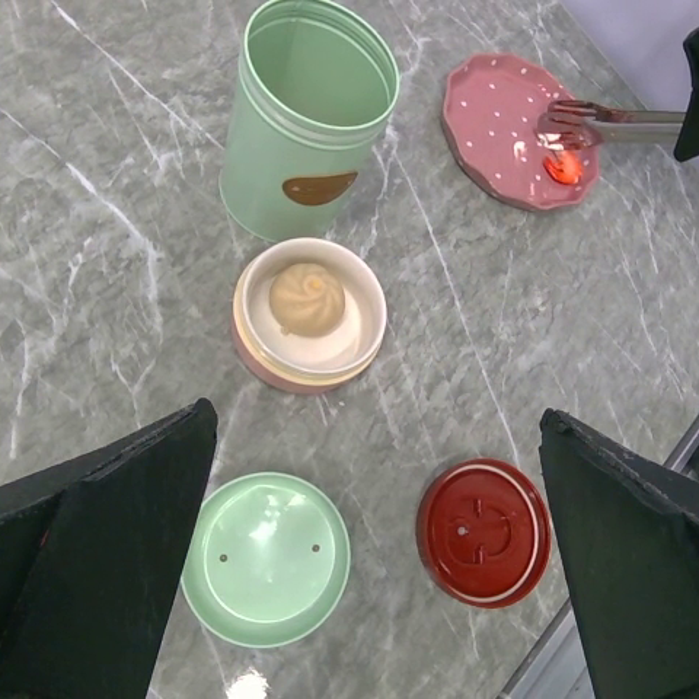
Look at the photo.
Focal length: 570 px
**Question:** How wide should I open the fingers to get around the pink-and-cream bowl @ 291,363 in millimetres? Leave out the unit.
**Answer:** 117

**Question:** Estimate, in the real 3D scene, the distance from the pink-and-cream bowl @ 291,363 to the red lid @ 482,520. Report lengths in millimetres. Leave out the unit.
**Answer:** 207

**Question:** Which object, the red lid @ 482,520 or the pink-and-cream bowl @ 291,363, has more distance to the camera?
**Answer:** red lid

